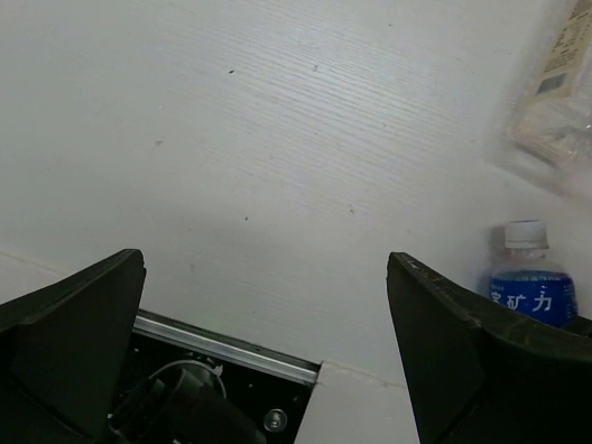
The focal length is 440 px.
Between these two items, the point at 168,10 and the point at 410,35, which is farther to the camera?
the point at 410,35

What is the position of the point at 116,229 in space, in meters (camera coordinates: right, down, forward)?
(-0.145, 0.006, 0.349)

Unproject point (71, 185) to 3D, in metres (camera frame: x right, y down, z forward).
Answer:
(-0.179, -0.029, 0.342)

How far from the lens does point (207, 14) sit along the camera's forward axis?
1.138 ft

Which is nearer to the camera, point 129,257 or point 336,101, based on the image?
point 129,257

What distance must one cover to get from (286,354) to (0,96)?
0.310m

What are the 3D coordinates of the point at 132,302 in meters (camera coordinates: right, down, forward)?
(-0.052, 0.025, 0.138)

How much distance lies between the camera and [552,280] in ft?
1.131

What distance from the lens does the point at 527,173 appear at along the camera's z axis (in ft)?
1.284

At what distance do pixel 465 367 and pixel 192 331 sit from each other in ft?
0.995

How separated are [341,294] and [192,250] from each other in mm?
130

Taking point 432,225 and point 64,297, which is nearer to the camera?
point 64,297

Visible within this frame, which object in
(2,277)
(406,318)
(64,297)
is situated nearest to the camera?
(64,297)

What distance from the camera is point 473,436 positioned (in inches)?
3.42

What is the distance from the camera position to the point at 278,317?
14.59 inches

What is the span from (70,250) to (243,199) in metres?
0.145

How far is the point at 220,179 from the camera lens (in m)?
0.357

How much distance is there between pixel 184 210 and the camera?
1.164ft

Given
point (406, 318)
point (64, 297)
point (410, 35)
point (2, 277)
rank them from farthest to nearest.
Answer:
point (410, 35), point (2, 277), point (406, 318), point (64, 297)

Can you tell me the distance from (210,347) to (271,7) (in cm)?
28.3

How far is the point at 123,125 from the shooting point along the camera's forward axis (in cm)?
34.4

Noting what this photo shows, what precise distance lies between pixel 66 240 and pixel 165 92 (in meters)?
0.143

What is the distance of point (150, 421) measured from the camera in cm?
23.2
